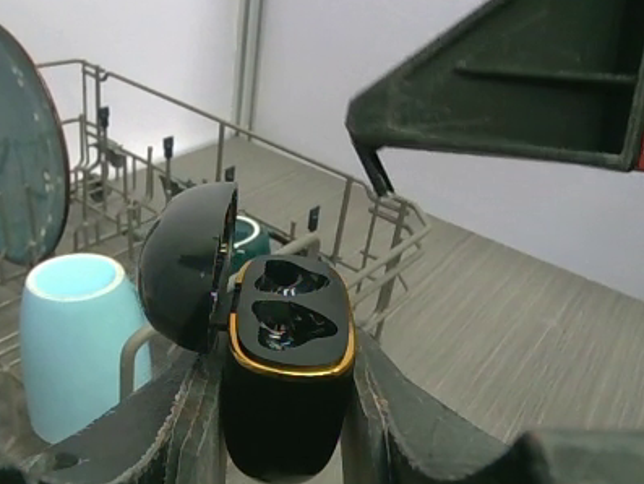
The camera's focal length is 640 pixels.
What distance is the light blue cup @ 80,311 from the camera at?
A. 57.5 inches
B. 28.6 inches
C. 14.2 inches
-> C.
